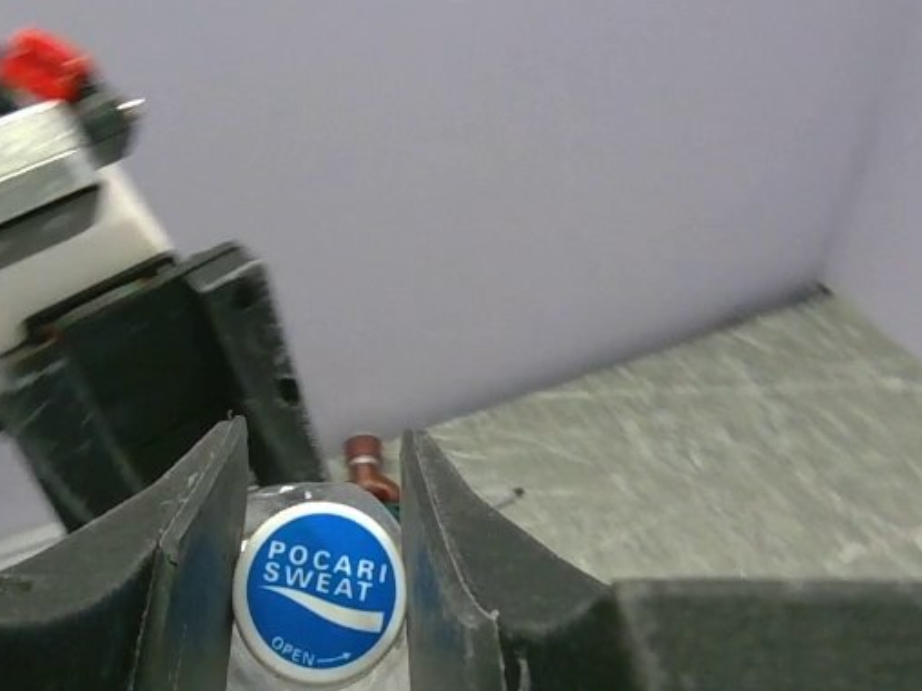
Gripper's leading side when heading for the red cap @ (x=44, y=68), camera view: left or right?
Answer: Left
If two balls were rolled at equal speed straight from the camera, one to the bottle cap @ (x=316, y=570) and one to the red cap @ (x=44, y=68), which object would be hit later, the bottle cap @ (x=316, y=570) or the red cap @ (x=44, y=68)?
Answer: The red cap
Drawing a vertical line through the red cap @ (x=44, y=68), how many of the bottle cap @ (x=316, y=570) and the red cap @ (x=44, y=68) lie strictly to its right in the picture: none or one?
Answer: One
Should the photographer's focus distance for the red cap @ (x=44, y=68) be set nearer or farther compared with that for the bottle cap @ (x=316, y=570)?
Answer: Farther
